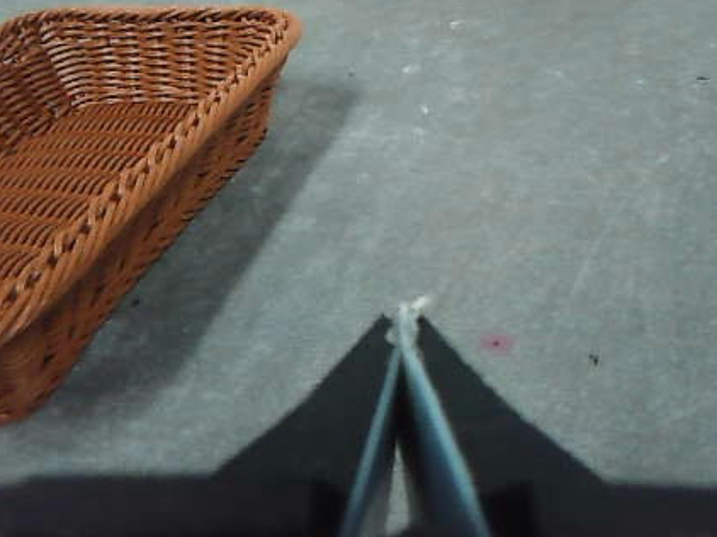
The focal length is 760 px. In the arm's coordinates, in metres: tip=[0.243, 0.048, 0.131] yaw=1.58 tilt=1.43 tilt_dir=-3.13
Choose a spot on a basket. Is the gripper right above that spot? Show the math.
Basket: at (29, 172)
Where the gripper would land: below the picture
Gap right in the picture ~ -0.212 m
Gap up in the picture ~ 0.263 m
Picture right, in the arm's axes = (cos(yaw), sin(yaw)) = (cos(1.58), sin(1.58)) = (-0.009, 1.000)
Picture up, in the arm's axes = (-sin(yaw), cos(yaw)) = (-1.000, -0.009)
Move = gap right * picture right + gap up * picture up = -0.212 * (-0.009, 1.000) + 0.263 * (-1.000, -0.009) = (-0.261, -0.214) m
Target = tip + move = (0.243, 0.048) + (-0.261, -0.214) = (-0.018, -0.166) m
Length of the move = sqrt((-0.261)**2 + (-0.214)**2) = 0.338 m
Lined up (within 0.02 m)? 0.338 >= 0.02, so no
